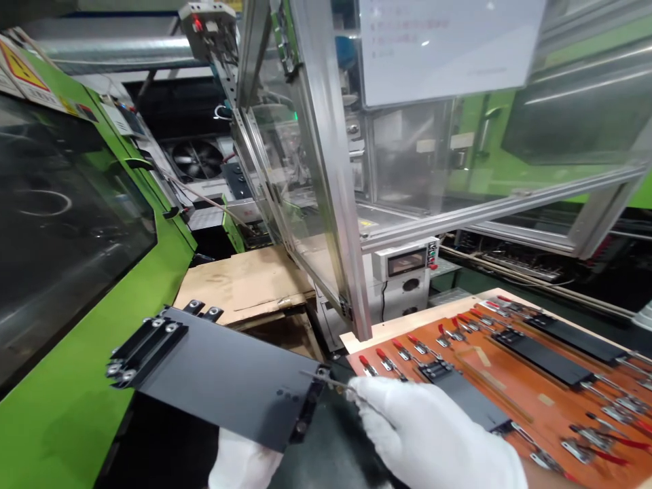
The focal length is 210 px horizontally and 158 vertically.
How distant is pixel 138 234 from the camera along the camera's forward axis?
1.150 m

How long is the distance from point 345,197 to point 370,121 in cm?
115.6

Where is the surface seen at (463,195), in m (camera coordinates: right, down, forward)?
(1.122, -0.533, 1.882)

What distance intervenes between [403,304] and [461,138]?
42.17 inches

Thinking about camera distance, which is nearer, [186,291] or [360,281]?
[360,281]

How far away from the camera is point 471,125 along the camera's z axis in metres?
1.541

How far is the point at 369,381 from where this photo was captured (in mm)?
209

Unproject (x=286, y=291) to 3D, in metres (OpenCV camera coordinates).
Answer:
(-0.141, 0.222, 0.746)

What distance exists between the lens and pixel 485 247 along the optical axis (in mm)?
2075

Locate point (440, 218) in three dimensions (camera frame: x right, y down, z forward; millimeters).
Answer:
(176, -54, 351)

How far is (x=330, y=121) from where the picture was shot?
0.701 feet

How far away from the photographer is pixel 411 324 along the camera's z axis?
2.908 feet

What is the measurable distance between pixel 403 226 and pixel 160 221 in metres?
1.138

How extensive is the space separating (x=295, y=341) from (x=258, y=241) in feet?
8.314

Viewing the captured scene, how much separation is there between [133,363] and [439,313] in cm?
101.5

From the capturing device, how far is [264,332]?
1359 mm

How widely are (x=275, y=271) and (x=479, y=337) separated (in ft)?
2.668

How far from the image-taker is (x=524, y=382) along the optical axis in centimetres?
67.6

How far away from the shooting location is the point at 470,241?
216.4cm
